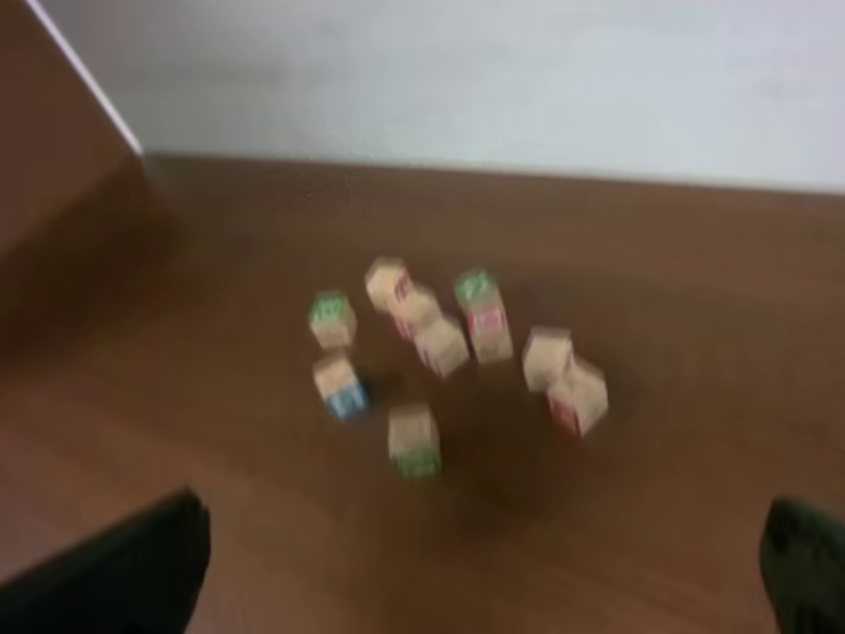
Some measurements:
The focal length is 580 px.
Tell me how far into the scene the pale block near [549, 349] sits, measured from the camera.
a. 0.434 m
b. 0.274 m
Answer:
a. 0.434 m
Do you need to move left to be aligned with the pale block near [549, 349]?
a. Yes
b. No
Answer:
b. No
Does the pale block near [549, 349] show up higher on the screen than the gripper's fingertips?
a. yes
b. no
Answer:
a. yes
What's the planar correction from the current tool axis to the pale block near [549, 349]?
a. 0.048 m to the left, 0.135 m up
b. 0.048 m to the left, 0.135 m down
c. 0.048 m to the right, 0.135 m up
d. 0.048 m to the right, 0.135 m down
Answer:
d. 0.048 m to the right, 0.135 m down
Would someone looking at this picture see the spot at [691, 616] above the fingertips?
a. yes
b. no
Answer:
b. no
